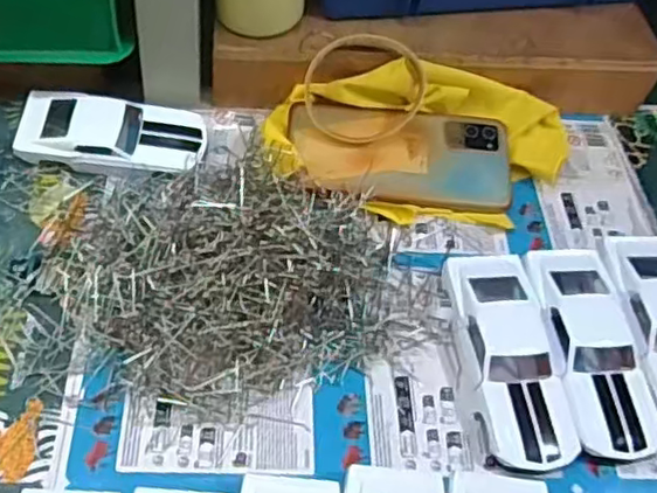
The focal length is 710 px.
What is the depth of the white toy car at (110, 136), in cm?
50.9
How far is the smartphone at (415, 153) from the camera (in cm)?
52.2
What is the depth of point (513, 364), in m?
0.419
